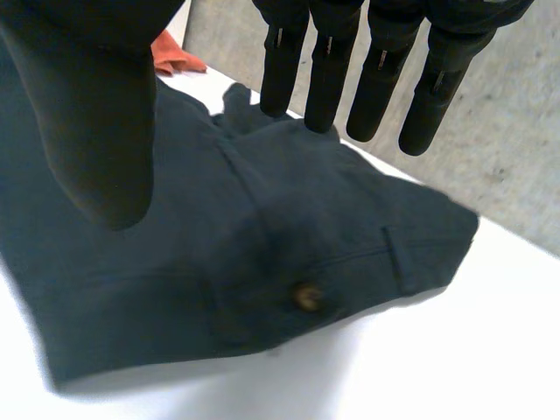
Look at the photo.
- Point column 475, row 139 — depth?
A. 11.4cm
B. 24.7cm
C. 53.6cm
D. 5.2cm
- C. 53.6cm
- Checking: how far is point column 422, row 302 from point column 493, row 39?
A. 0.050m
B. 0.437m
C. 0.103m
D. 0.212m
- B. 0.437m
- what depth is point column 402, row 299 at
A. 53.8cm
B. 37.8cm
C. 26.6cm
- C. 26.6cm
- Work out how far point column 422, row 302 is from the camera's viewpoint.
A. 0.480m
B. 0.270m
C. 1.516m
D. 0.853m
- B. 0.270m
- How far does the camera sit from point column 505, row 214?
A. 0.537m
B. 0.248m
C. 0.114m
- A. 0.537m
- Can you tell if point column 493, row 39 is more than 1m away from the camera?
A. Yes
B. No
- B. No
